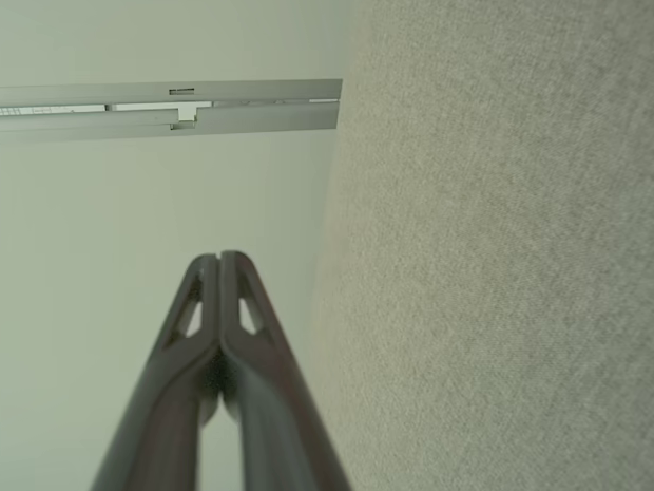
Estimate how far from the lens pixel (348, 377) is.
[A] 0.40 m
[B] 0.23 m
A
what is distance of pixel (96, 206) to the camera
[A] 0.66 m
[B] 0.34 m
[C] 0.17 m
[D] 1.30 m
A
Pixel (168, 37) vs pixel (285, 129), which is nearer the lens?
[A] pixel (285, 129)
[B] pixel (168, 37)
B
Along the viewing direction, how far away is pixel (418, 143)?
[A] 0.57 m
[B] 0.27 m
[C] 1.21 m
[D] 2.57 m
B
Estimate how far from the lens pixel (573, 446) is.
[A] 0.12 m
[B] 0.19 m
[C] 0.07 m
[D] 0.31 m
B
